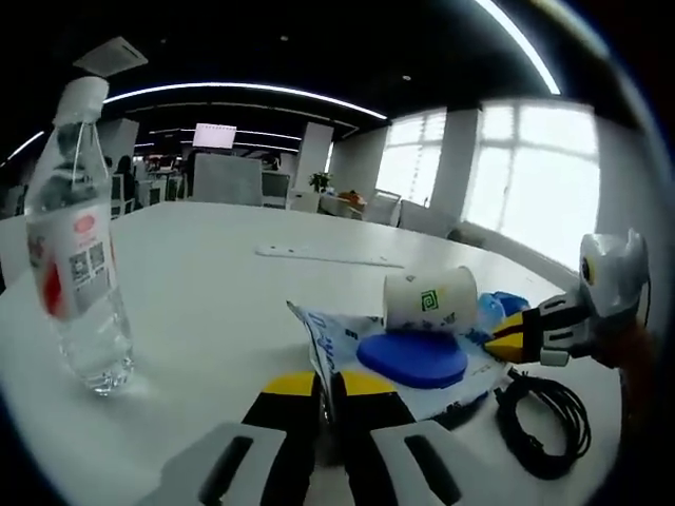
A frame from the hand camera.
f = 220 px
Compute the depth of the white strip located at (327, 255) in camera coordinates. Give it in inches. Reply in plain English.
About 16.7 inches.
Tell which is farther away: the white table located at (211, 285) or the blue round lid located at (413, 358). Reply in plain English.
The white table, I'd say.
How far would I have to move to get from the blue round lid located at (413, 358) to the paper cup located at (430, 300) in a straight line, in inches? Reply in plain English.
Approximately 2.2 inches.
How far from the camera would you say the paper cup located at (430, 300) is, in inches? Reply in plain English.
Depth: 7.0 inches.
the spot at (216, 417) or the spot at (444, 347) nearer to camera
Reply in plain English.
That's the spot at (216, 417).
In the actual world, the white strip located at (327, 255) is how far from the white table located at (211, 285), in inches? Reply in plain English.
They're about 9.2 inches apart.
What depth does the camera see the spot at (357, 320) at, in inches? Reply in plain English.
That's 7.2 inches.
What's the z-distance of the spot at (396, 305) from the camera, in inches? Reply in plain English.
It's about 7.4 inches away.
